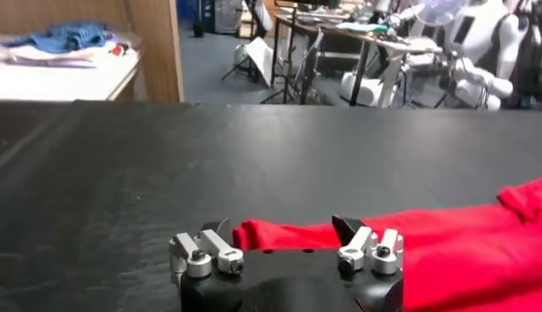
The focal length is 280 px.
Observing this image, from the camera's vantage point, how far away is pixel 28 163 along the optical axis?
1.179ft

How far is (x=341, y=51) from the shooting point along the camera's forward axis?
3810 millimetres

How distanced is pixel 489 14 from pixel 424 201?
185.6 centimetres

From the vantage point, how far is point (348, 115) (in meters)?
0.60

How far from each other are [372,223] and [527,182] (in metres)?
0.32

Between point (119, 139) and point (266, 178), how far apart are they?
0.790ft

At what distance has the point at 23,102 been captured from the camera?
0.51 m

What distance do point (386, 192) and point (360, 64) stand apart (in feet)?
7.27

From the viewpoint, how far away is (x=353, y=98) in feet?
8.14

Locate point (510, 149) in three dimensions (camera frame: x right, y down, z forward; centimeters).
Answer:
(46.6, -1.5, 53.8)

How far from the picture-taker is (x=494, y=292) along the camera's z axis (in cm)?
24.2

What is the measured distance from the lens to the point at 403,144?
0.51 m

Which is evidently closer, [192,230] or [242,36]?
[192,230]

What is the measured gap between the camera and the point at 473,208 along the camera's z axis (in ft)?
1.16

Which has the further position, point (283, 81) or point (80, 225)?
point (283, 81)

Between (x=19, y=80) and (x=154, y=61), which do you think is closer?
(x=19, y=80)

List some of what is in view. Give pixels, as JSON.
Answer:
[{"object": "red T-shirt", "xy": [457, 245]}]

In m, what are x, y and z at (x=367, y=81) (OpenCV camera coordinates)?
(0.953, -0.750, 2.766)
